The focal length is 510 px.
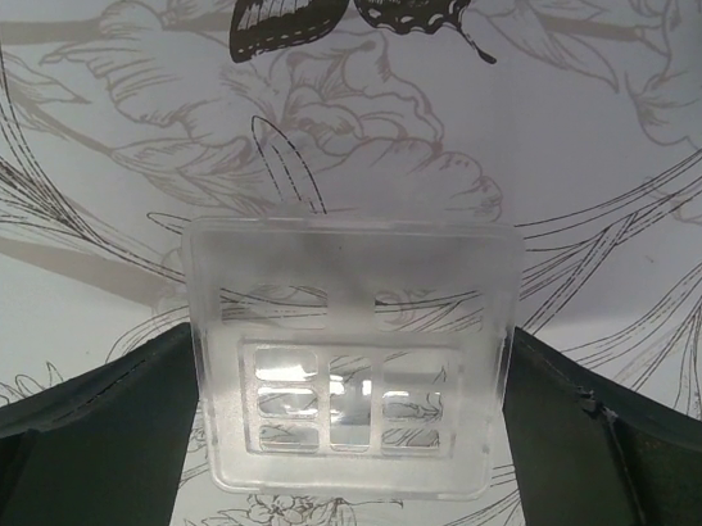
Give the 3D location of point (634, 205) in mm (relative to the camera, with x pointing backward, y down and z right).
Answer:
(-140, -16, 80)

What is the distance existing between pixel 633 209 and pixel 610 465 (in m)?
0.09

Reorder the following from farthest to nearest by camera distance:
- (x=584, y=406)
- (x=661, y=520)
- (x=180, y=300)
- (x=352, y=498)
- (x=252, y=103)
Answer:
(x=352, y=498)
(x=180, y=300)
(x=252, y=103)
(x=584, y=406)
(x=661, y=520)

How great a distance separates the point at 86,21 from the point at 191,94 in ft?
0.10

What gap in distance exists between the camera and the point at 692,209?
0.461ft

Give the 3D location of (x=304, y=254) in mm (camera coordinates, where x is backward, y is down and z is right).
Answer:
(-140, -2, -13)

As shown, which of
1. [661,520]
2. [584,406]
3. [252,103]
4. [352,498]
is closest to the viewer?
[661,520]

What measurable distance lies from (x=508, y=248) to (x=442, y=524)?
10.9 centimetres

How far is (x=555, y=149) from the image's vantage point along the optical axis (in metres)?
0.14

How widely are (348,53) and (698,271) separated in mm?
119

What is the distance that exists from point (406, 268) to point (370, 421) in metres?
0.05

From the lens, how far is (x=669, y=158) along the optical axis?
0.14 meters

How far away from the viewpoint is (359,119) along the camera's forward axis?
13.4cm

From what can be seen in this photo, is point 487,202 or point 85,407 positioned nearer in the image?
point 85,407

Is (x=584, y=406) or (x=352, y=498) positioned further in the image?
(x=352, y=498)

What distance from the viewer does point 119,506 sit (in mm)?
86

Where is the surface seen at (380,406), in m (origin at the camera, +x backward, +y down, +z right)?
(-0.150, 0.043, 0.009)

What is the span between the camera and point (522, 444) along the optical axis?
0.377ft

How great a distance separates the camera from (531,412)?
0.11 metres

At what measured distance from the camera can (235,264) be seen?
0.469 ft

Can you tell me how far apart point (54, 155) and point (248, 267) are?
0.201 feet

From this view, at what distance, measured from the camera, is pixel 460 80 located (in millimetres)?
130

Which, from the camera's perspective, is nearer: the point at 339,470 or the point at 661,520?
the point at 661,520
